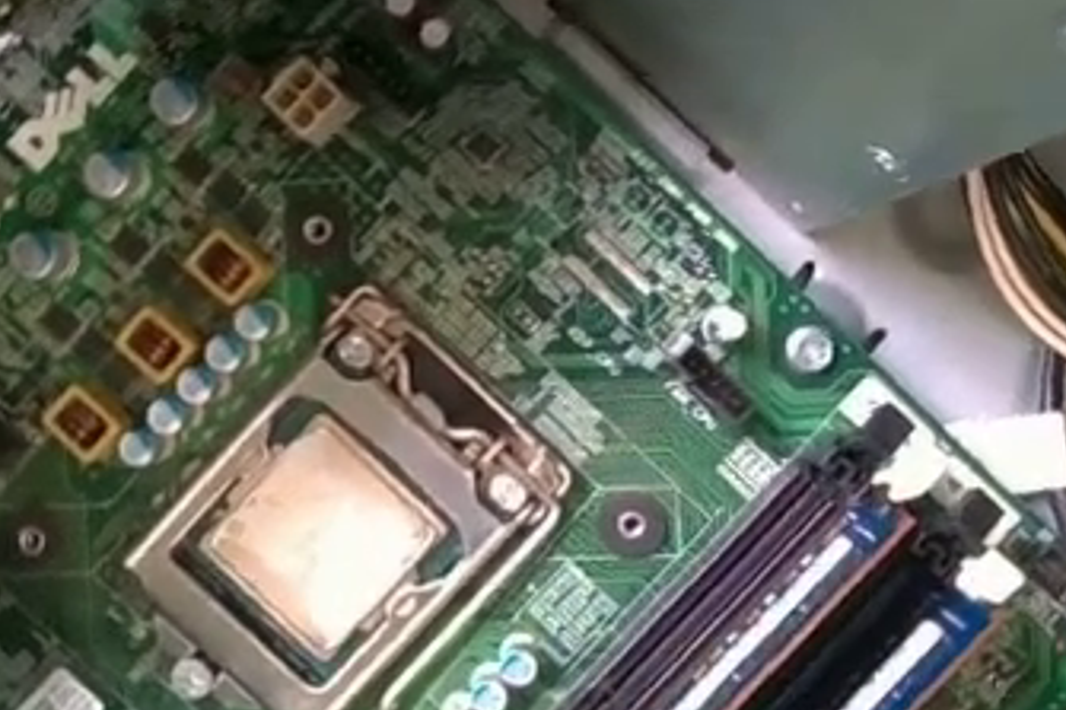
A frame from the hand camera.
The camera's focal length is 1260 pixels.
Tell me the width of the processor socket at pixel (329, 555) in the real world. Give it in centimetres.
7 cm.

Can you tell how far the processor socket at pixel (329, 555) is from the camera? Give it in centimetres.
22 cm.

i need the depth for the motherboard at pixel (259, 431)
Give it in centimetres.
22 cm.

